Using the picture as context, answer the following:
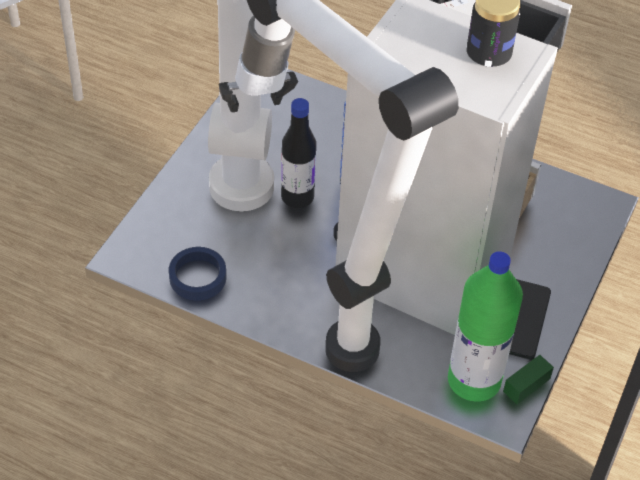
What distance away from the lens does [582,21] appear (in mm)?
4149

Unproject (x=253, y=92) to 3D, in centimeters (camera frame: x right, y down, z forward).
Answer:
(-10.0, -22.2, 202.7)

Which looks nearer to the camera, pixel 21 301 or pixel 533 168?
pixel 533 168

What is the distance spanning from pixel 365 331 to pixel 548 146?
1.814 m

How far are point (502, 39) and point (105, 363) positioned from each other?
68.10 inches

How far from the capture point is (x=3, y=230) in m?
3.554

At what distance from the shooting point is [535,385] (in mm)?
2159

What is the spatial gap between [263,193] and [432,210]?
434 millimetres

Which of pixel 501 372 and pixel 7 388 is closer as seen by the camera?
pixel 501 372

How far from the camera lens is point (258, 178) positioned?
2390mm

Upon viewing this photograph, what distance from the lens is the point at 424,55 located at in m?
1.924

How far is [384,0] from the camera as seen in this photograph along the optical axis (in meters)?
4.183

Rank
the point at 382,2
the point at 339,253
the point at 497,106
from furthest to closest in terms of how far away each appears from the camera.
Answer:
the point at 382,2 > the point at 339,253 > the point at 497,106

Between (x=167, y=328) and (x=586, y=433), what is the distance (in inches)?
41.65

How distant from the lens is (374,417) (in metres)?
3.223

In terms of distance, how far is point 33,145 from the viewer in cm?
375.0

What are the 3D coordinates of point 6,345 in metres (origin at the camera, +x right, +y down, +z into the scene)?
(-0.774, 0.261, 3.322)
